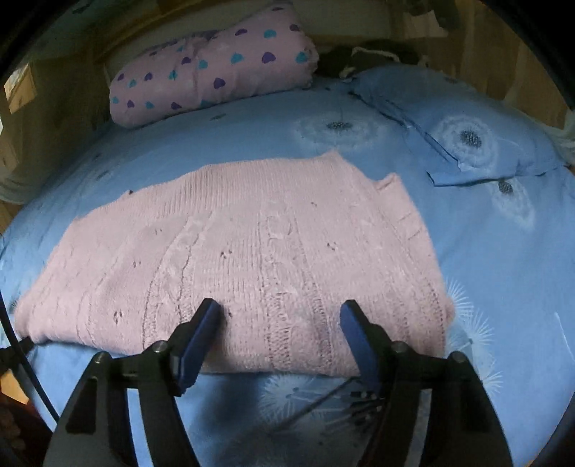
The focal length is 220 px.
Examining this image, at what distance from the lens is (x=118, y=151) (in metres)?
0.542

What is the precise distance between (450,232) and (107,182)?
59.9 centimetres

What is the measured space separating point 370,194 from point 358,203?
0.065 ft

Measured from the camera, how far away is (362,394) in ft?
0.322

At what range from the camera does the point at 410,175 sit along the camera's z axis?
0.220 m

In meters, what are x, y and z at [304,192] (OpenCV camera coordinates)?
(0.023, -0.047, 0.193)

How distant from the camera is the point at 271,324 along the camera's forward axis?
0.114m

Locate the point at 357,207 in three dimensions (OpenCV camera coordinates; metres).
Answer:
(0.065, -0.031, 0.173)

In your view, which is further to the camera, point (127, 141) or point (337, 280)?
point (127, 141)

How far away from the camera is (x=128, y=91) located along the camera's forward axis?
55.3cm

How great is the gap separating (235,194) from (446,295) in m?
0.199

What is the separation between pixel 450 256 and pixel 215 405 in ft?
0.670

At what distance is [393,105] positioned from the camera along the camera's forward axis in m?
0.346

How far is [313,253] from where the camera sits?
146mm

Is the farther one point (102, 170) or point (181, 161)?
point (102, 170)

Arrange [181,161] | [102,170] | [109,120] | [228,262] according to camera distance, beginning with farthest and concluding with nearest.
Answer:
[109,120] → [102,170] → [181,161] → [228,262]

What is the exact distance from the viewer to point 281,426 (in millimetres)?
93

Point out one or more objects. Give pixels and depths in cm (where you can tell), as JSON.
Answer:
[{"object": "blue pillow", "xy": [467, 137]}, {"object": "blue dandelion-print bedspread", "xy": [485, 287]}, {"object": "pink knitted sweater", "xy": [252, 259], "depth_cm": 14.7}]
